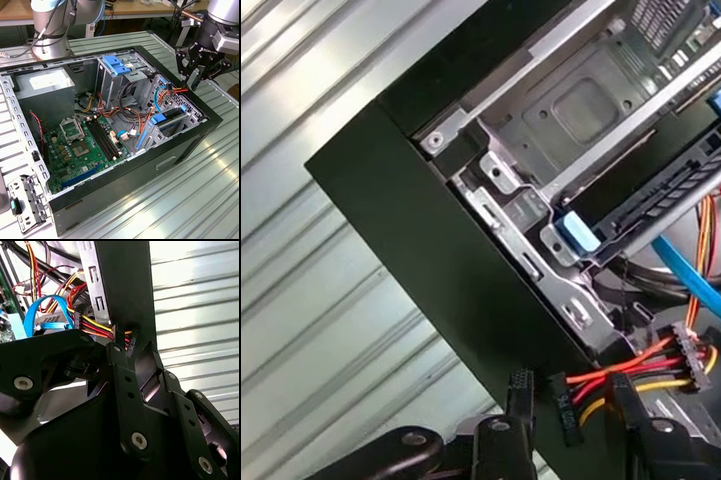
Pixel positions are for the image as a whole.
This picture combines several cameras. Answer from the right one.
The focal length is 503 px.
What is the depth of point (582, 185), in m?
0.196
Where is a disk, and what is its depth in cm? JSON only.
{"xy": [689, 172], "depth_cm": 19.1}
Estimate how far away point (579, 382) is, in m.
0.167
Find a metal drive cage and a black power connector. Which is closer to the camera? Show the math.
Metal drive cage: pixel (576, 114), depth ≈ 34.0 cm
Black power connector: pixel (565, 409), depth ≈ 16.3 cm
Compare the depths: 16.3 < 34.0
Closer: black power connector
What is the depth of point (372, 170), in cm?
17.5
